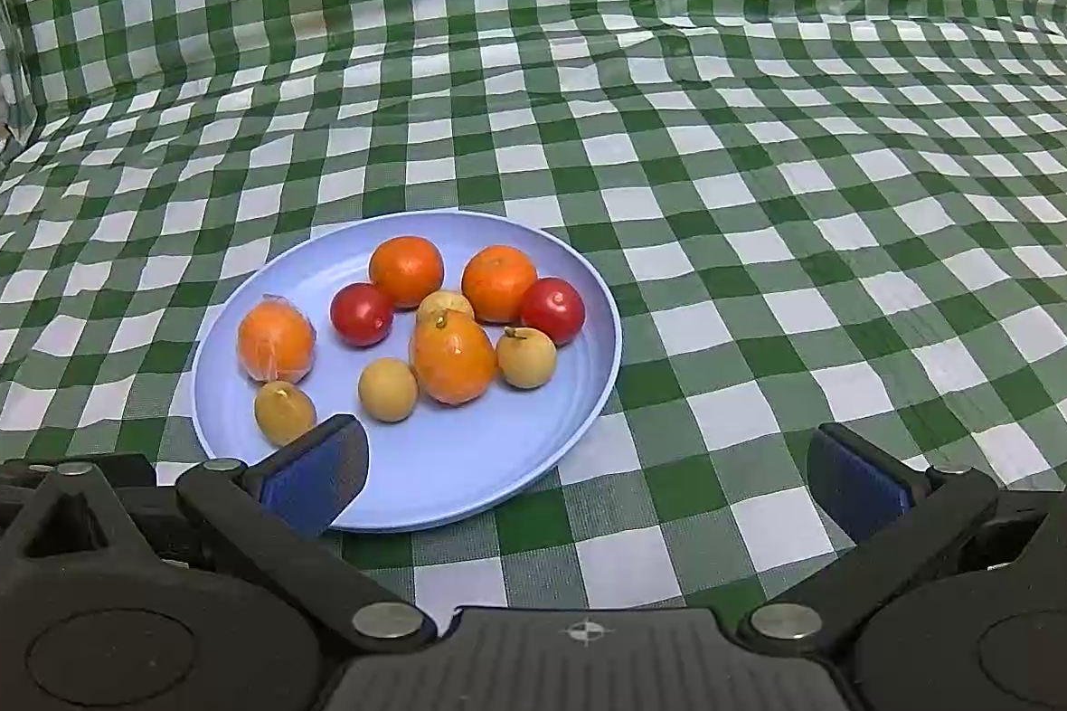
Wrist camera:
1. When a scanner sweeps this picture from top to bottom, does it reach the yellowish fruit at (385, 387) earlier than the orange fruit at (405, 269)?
no
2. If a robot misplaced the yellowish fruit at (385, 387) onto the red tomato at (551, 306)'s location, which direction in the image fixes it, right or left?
left
